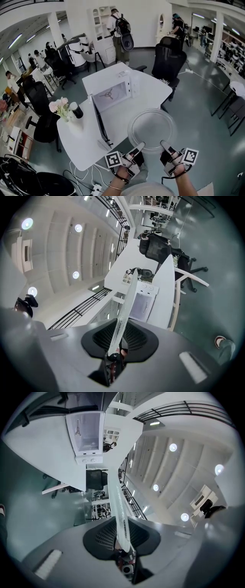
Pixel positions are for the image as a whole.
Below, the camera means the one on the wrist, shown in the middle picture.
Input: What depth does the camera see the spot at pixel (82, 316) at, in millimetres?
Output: 2374 millimetres
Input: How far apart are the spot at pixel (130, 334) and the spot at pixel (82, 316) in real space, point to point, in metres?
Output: 3.212 metres
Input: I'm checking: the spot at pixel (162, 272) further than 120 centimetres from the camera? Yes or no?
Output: no
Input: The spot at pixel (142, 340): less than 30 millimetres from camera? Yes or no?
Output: no
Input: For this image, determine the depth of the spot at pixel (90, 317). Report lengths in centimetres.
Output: 245.8 centimetres
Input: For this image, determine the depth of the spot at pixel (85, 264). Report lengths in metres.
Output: 4.262 metres
